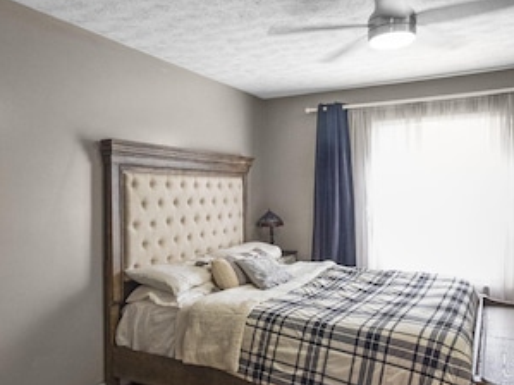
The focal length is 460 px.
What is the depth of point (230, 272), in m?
3.25
